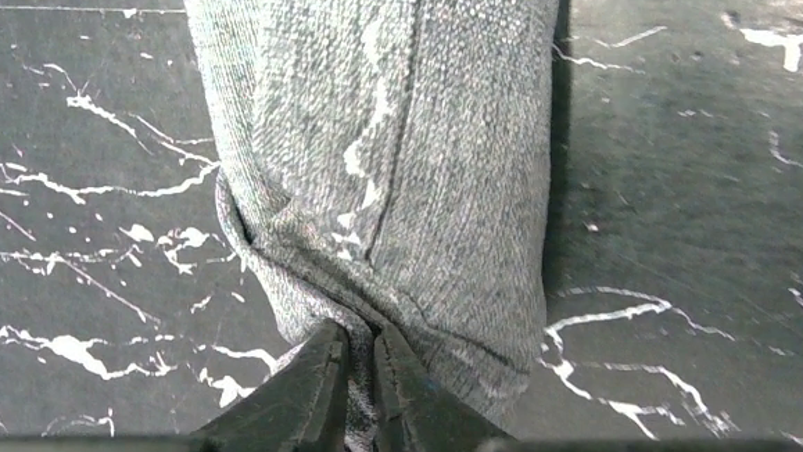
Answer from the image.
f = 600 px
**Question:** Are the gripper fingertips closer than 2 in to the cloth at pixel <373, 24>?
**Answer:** no

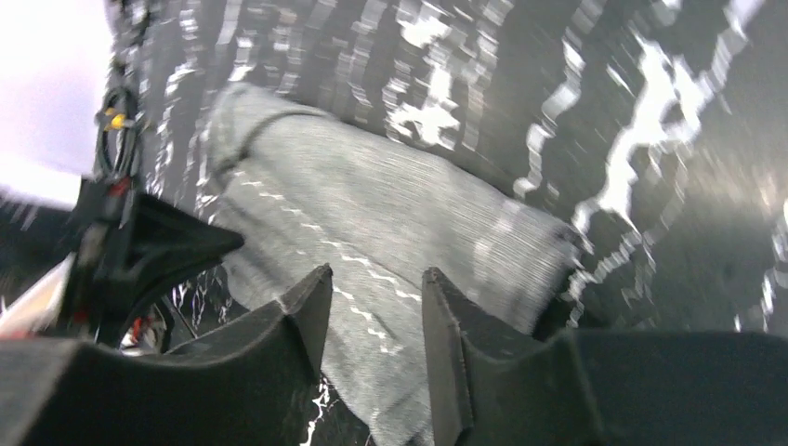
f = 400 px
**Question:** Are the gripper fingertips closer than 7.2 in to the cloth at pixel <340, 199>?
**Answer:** yes

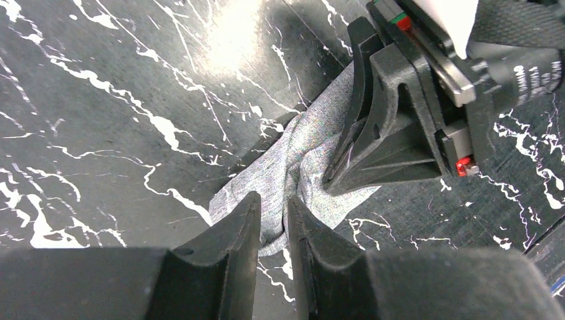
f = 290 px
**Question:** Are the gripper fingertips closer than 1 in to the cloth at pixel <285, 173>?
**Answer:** no

